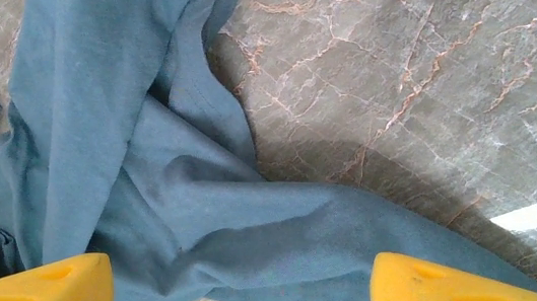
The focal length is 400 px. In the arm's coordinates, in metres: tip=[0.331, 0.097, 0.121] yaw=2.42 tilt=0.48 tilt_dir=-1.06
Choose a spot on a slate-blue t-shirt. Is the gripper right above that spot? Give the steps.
Slate-blue t-shirt: at (115, 85)
Where the gripper would land: (341, 138)
Gap right in the picture ≈ -0.104 m
Gap up in the picture ≈ 0.022 m
Picture right, in the arm's axes = (cos(yaw), sin(yaw)) = (cos(2.42), sin(2.42)) = (-0.751, 0.661)
Picture up, in the arm's axes = (-sin(yaw), cos(yaw)) = (-0.661, -0.751)
Move = gap right · picture right + gap up · picture up = -0.104 · (-0.751, 0.661) + 0.022 · (-0.661, -0.751) = (0.064, -0.085) m
Goal = tip + move = (0.331, 0.097) + (0.064, -0.085) = (0.395, 0.012) m
Distance to move = √(0.064² + (-0.085)²) = 0.106 m
Lined up (within 0.02 m)? 0.106 ≥ 0.02, so no
